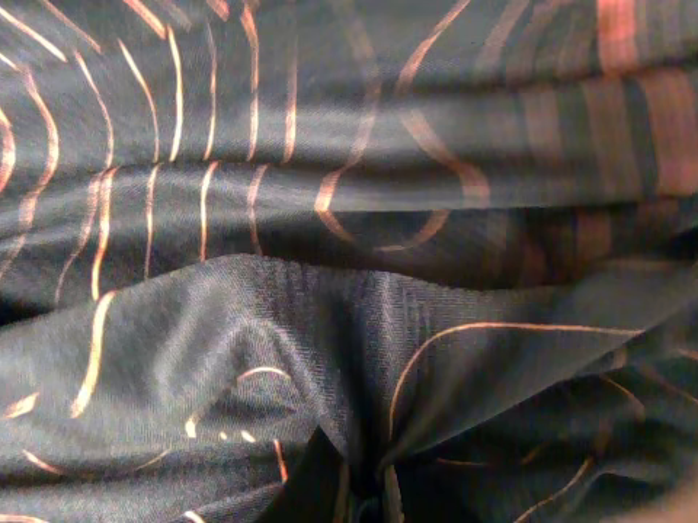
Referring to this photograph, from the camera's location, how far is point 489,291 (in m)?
0.097

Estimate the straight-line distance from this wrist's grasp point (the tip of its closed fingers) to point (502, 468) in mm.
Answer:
32

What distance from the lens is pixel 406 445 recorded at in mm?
74

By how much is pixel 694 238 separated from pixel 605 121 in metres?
0.033

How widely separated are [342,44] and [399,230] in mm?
39

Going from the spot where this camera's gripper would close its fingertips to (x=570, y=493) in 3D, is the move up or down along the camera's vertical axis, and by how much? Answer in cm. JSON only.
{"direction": "down", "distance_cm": 1.8}

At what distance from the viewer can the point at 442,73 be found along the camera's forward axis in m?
0.095

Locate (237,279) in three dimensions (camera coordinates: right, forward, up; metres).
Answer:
(-0.021, 0.091, -0.003)

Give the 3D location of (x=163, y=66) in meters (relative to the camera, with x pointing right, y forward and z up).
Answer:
(-0.036, 0.093, 0.038)

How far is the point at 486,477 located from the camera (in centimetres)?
10.0

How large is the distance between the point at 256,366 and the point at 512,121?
7.1 centimetres

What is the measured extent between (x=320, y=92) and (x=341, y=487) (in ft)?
0.233

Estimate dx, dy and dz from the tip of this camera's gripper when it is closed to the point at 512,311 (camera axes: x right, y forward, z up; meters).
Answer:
(0.030, 0.001, 0.023)

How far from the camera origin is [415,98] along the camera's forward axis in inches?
3.71

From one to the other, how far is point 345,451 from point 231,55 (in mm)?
76

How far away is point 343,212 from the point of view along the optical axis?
0.092 metres

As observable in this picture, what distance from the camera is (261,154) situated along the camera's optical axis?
0.095 meters

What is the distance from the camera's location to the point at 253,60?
0.093m

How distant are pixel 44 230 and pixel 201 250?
0.030 meters

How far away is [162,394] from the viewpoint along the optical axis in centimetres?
9.5

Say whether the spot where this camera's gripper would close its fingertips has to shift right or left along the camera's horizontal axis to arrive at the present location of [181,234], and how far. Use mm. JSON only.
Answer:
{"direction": "left", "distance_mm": 36}

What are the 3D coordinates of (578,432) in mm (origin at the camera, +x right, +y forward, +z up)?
(51, 102, -38)
